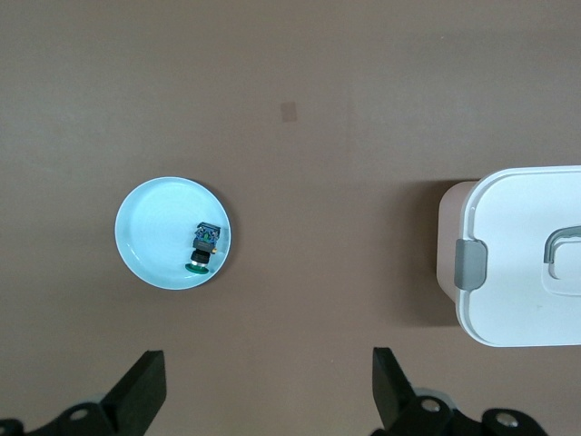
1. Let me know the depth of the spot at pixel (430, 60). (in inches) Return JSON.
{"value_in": 21.5}
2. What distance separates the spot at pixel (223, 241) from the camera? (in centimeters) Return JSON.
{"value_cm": 57.3}
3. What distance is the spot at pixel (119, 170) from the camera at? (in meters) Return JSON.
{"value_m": 0.563}
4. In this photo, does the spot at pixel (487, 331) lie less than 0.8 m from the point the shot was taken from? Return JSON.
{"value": true}
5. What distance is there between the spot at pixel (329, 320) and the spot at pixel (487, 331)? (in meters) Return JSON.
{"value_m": 0.249}
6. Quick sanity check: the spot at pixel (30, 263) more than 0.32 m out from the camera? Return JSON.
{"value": true}
